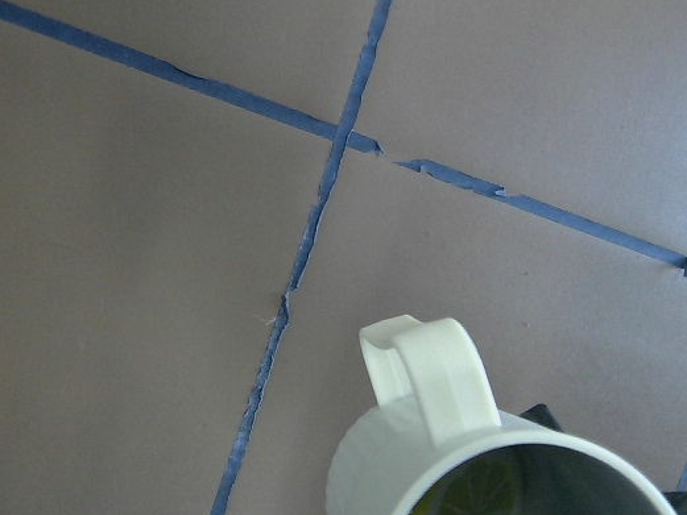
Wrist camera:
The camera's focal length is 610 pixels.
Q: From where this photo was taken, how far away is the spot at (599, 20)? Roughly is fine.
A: about 0.43 metres
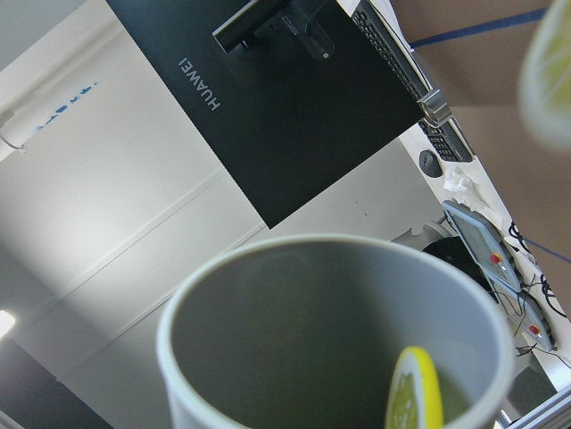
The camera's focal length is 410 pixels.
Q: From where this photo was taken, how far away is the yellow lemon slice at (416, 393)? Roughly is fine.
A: about 0.11 metres
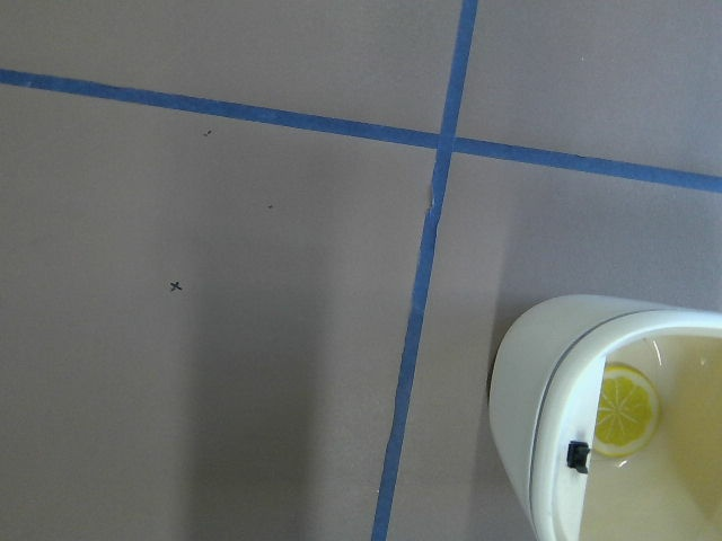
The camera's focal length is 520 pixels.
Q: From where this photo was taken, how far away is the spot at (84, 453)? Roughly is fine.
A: about 0.37 metres
